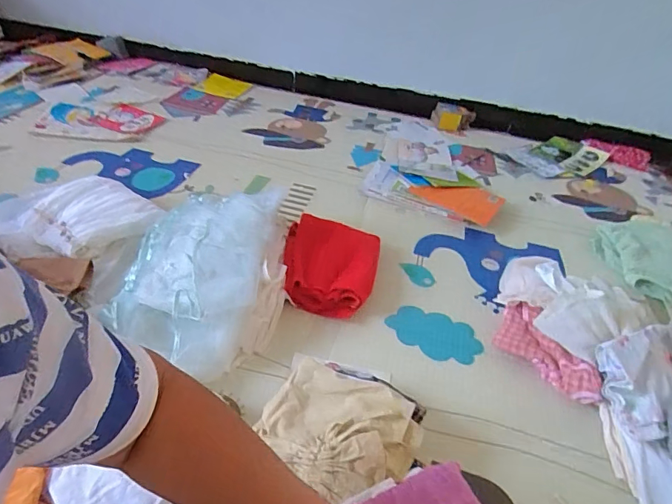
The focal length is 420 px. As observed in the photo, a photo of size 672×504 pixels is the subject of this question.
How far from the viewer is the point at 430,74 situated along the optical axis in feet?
4.272

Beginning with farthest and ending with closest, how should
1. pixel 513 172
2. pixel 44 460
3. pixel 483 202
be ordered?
1. pixel 513 172
2. pixel 483 202
3. pixel 44 460

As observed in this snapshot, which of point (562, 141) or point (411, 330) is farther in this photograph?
point (562, 141)

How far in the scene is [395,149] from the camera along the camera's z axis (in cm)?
123.7

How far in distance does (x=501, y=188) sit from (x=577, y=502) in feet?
2.598

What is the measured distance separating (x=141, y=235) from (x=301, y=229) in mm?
302

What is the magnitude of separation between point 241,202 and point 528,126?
105.4 centimetres

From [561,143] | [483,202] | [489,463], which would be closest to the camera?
[489,463]

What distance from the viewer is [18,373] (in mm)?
202

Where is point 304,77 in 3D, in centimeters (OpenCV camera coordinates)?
(-11.1, -60.5, 146.7)

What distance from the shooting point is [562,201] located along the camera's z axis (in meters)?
1.154

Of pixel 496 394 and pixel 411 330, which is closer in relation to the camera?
pixel 496 394

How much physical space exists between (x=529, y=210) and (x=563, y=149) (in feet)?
1.350

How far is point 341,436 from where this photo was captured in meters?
0.509

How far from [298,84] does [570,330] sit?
119.9 centimetres

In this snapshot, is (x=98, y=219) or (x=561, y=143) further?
(x=561, y=143)

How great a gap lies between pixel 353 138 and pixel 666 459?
101.3 centimetres

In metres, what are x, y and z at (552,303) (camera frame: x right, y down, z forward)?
(0.335, 0.080, 0.684)

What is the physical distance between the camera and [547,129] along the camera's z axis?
1.407 metres

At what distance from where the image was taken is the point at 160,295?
0.645 m

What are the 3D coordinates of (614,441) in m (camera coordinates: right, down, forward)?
(0.382, 0.261, 0.611)

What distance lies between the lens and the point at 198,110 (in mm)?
1313

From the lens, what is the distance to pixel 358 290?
2.450 ft
